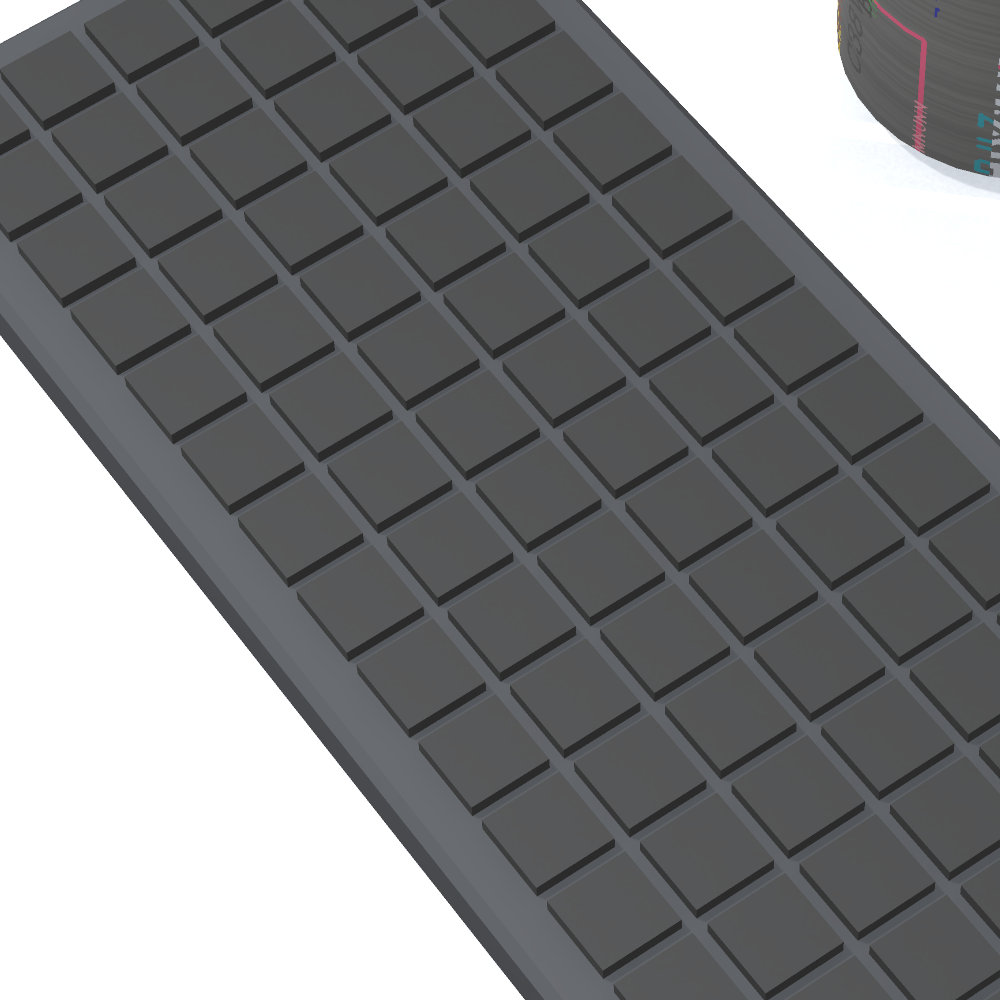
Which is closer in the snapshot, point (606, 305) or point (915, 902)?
point (915, 902)

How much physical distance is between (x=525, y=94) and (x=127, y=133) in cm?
7.6

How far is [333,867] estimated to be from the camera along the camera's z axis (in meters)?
0.710

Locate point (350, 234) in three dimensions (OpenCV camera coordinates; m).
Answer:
(-0.028, -0.049, 0.766)

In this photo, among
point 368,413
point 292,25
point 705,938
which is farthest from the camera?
point 292,25

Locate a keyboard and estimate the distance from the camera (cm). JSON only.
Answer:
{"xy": [533, 479], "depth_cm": 73.2}

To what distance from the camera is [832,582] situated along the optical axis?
718mm

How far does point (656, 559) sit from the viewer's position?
0.725 m

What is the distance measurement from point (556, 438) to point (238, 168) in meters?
0.085

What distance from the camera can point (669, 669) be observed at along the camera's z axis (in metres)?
0.709

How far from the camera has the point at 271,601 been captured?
0.724 m

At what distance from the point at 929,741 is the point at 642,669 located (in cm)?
5.1

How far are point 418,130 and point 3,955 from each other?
0.592ft

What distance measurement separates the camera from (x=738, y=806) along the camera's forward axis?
0.697m

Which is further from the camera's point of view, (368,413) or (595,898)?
(368,413)

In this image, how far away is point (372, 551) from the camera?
0.725m

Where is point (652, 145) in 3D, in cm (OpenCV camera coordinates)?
(2.9, -6.6, 77.3)

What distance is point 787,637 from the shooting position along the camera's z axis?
0.712 metres
